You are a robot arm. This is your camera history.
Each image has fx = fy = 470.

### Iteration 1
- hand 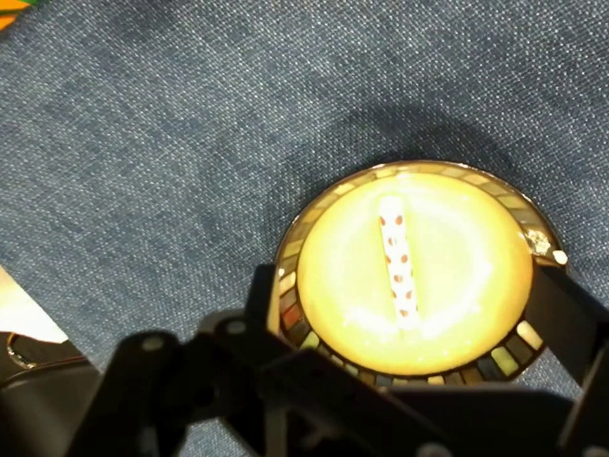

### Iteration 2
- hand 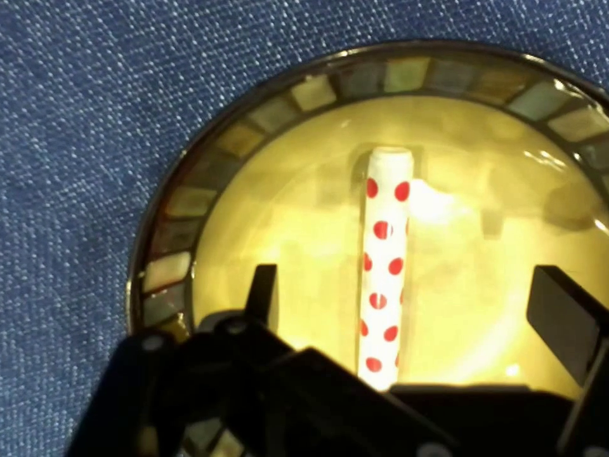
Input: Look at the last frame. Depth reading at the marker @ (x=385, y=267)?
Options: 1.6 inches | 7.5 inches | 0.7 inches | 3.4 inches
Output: 7.5 inches
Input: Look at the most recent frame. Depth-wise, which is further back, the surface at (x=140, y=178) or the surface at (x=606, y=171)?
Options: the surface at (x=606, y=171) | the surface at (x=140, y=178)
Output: the surface at (x=140, y=178)
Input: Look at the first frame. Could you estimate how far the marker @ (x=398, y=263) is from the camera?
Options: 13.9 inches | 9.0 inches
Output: 13.9 inches
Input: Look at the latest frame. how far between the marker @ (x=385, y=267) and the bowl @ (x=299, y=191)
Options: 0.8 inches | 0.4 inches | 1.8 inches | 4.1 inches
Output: 1.8 inches
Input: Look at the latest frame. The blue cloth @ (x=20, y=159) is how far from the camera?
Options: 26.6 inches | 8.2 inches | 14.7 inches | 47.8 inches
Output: 8.2 inches
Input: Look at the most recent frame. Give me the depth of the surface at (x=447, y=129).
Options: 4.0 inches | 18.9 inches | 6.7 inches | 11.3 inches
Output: 6.7 inches
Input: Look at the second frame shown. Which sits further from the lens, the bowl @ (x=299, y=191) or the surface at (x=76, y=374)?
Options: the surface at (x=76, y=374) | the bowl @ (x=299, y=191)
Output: the surface at (x=76, y=374)
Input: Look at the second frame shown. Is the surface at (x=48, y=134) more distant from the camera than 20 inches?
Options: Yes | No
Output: No
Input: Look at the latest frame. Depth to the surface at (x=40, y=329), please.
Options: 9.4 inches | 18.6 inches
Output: 9.4 inches
